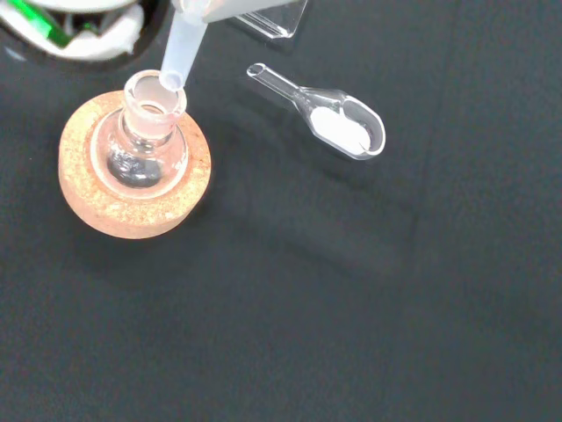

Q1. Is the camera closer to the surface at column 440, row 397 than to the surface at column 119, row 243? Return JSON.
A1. {"value": false}

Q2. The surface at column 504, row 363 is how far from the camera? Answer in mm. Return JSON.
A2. {"value_mm": 382}

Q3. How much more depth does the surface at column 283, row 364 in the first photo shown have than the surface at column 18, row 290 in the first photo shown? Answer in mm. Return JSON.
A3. {"value_mm": 43}

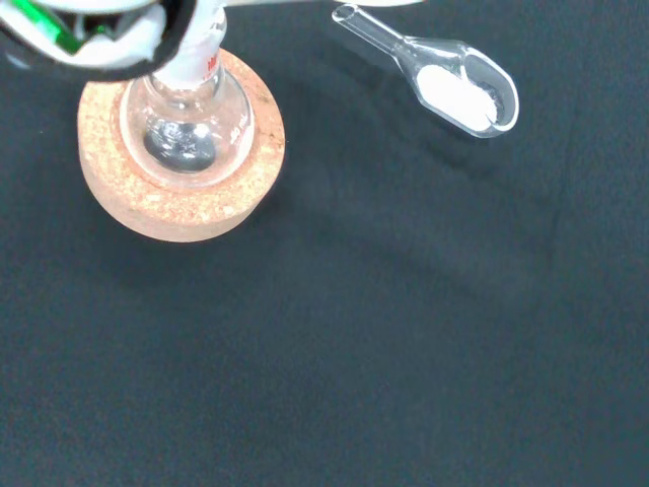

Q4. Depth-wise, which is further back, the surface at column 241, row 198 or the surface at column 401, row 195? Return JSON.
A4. {"value": "surface at column 401, row 195"}

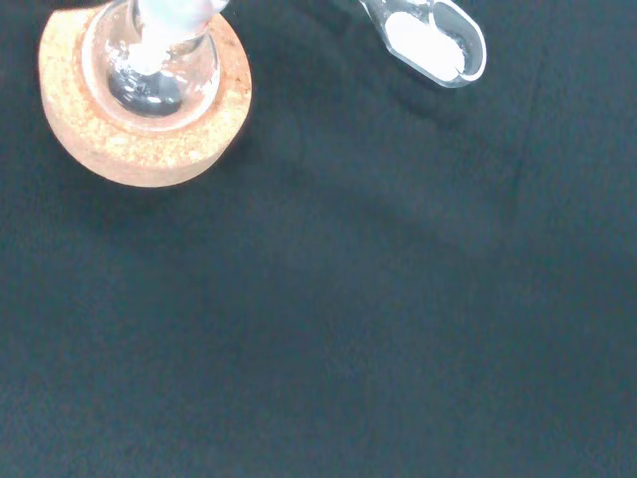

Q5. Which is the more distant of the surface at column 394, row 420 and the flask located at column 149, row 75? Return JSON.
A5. {"value": "surface at column 394, row 420"}

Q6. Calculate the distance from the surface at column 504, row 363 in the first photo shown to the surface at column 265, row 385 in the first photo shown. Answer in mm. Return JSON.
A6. {"value_mm": 181}

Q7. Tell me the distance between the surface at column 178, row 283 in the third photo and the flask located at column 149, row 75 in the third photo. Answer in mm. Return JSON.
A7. {"value_mm": 84}

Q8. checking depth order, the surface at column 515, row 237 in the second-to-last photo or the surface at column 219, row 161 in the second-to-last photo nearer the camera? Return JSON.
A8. {"value": "surface at column 219, row 161 in the second-to-last photo"}

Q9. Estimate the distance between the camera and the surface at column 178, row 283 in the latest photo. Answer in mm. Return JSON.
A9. {"value_mm": 253}

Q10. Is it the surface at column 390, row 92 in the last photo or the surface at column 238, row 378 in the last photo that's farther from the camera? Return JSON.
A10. {"value": "surface at column 390, row 92 in the last photo"}

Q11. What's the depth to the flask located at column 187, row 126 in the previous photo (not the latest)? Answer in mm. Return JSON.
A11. {"value_mm": 228}

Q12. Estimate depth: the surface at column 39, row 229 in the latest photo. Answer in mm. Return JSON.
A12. {"value_mm": 236}

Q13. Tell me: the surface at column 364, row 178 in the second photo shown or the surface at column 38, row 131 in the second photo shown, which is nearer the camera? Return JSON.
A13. {"value": "surface at column 38, row 131 in the second photo shown"}

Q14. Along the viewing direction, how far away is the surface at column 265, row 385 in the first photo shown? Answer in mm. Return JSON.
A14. {"value_mm": 310}

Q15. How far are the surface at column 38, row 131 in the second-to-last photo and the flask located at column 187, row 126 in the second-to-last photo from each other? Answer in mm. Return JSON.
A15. {"value_mm": 68}

